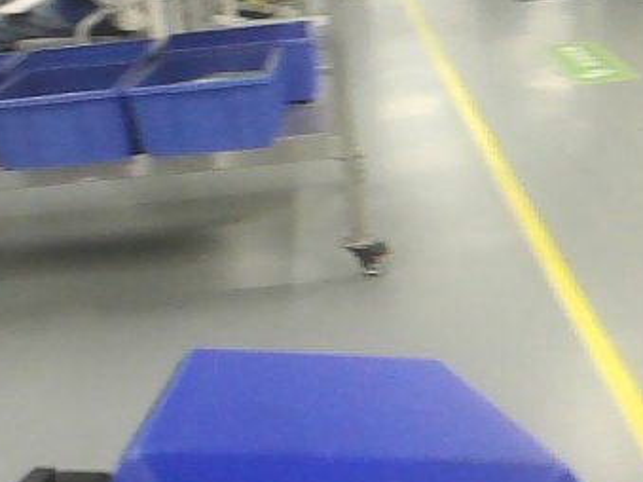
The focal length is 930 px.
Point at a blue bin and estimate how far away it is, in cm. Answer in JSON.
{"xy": [196, 99], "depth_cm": 220.6}
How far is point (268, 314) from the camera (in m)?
2.316
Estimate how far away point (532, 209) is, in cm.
265.7
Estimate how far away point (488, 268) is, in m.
2.391
